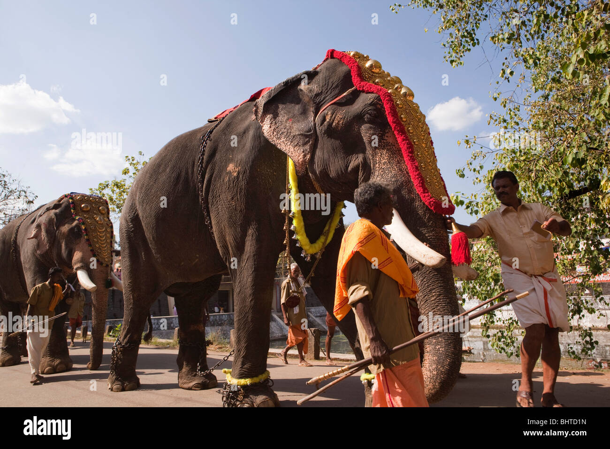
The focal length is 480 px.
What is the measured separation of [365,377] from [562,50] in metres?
5.43

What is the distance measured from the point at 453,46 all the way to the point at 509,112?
1.26 m

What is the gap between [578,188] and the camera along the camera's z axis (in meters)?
5.70

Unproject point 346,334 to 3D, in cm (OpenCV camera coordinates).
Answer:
(35, 93, 408)

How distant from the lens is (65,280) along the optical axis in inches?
295

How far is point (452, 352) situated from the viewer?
266cm

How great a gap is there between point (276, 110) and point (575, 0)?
3501mm

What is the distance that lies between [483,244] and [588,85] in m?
2.39

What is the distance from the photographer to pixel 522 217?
3635mm

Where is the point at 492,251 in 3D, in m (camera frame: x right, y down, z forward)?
(2.56, 0.37, 6.55)

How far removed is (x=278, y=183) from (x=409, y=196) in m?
1.24

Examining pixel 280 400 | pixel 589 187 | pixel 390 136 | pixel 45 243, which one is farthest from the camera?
pixel 45 243

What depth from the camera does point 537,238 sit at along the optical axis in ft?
11.5

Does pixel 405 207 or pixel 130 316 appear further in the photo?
pixel 130 316

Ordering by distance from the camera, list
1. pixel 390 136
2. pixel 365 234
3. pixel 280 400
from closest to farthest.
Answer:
pixel 365 234 < pixel 390 136 < pixel 280 400

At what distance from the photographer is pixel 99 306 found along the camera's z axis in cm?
702

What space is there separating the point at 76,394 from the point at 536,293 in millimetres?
4541

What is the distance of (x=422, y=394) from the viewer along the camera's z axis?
2535 millimetres

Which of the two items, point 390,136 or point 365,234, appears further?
point 390,136

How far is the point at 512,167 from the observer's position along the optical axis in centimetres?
592

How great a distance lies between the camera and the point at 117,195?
20125mm

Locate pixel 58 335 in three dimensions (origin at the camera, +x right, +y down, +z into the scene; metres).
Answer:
(-3.58, 1.60, 6.96)

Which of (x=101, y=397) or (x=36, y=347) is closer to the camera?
(x=101, y=397)
